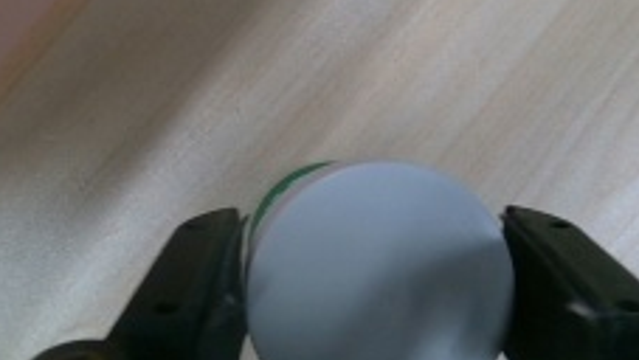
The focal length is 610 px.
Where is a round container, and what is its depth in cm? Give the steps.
Pixel: (381, 279)
Edge pixels: (246, 295), (510, 295)
Size in the image = 510 - 246 = 264 px
Actual size ≈ 3.9 cm
Depth = focal length * actual size / size in the image = 610 * 3.9 / 264 = 9.0 cm
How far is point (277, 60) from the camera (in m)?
0.137
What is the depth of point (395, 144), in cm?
14.3
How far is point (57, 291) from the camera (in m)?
0.136
